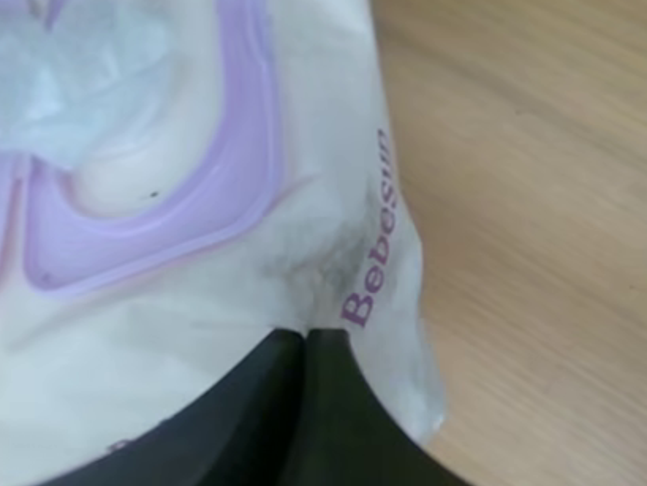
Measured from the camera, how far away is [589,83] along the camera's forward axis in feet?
0.777

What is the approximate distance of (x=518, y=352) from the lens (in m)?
0.215

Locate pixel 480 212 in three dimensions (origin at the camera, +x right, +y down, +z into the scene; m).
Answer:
(0.059, -0.011, 0.228)

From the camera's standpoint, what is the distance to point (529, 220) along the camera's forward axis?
0.740ft

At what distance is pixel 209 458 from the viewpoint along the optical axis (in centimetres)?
6.9

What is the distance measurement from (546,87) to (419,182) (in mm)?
66

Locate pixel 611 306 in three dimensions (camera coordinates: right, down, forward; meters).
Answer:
(0.104, 0.023, 0.216)

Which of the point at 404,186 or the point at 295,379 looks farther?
the point at 404,186

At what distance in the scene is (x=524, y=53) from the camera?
242 mm

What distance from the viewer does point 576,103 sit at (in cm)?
23.5

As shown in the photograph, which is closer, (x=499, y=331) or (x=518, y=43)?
(x=499, y=331)

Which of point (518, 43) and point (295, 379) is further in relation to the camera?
point (518, 43)

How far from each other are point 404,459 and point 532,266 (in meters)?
0.168

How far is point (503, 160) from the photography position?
9.12 inches

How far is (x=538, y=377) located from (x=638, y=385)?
0.114 feet

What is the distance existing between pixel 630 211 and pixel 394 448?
0.620 ft

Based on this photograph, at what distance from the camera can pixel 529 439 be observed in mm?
208

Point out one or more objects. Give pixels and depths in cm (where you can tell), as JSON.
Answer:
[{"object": "wipe", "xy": [71, 73]}, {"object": "table", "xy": [617, 129], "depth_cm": 23.1}]
